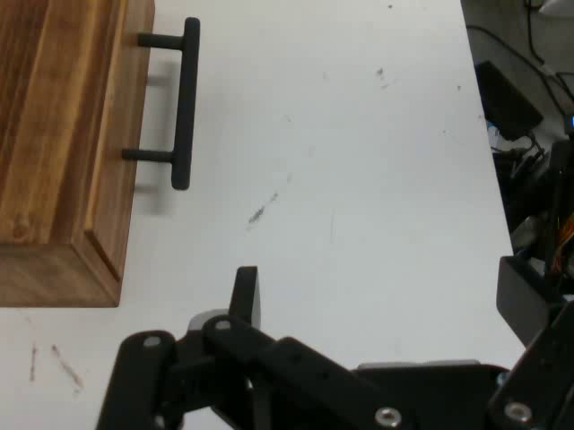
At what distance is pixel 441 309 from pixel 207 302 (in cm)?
20.4

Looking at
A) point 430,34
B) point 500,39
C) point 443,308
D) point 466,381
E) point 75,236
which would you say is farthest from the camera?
point 500,39

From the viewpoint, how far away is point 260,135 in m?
0.542

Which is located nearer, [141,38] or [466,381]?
[466,381]

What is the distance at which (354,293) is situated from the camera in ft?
1.565

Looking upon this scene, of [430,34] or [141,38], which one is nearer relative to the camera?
[141,38]

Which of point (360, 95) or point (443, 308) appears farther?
point (360, 95)

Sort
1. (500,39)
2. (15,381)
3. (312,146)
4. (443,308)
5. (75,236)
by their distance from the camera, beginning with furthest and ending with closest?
(500,39) → (312,146) → (443,308) → (15,381) → (75,236)

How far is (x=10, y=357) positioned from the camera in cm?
43.0

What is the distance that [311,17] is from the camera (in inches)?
24.31

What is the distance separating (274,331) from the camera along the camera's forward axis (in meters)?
0.455

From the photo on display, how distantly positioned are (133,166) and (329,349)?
238 mm

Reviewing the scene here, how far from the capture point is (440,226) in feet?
1.682

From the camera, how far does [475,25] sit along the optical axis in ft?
4.581

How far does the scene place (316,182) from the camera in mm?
523

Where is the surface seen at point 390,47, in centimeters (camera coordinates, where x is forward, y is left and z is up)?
(60.6, -11.4, 18.5)

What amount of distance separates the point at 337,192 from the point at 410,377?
0.410 meters

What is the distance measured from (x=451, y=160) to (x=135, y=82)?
31.3 cm

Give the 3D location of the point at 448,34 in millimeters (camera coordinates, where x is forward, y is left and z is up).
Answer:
(622, -183, 205)

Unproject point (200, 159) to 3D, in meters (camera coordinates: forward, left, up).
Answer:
(0.525, 0.084, 0.054)

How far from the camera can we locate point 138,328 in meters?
0.447

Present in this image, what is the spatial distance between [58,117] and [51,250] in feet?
0.314

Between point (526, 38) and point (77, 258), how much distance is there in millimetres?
1362
